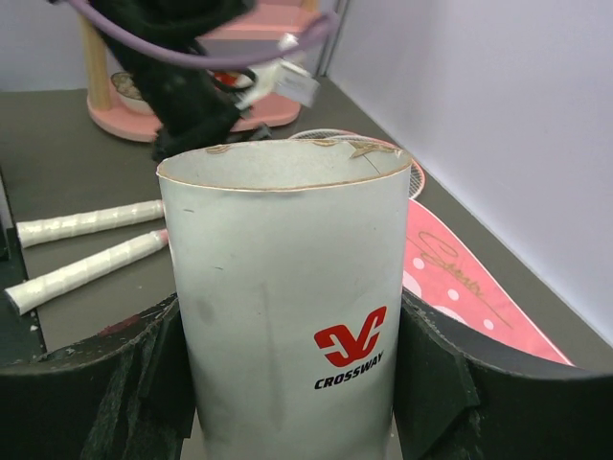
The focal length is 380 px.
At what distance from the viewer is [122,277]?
0.443 meters

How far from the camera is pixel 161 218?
512mm

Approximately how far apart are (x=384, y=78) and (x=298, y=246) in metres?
0.885

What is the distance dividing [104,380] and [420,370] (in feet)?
0.228

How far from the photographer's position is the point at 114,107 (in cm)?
59.9

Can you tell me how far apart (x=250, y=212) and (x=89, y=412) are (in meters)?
0.045

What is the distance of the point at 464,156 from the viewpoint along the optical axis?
0.751 meters

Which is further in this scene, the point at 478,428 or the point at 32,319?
the point at 32,319

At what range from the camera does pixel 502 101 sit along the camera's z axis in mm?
666

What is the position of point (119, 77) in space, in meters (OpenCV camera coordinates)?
(-0.304, -0.253, 0.603)

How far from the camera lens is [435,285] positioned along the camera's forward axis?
21.62 inches

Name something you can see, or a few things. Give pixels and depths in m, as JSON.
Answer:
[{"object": "white cardboard tube", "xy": [287, 297], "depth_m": 0.077}]

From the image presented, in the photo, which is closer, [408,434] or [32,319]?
[408,434]

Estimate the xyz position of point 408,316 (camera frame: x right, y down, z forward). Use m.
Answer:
(0.028, 0.022, 0.101)

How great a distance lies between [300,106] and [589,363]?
664 millimetres

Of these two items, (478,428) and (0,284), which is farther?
(0,284)

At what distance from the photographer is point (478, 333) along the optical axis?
8.6cm

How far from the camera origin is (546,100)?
0.611 m
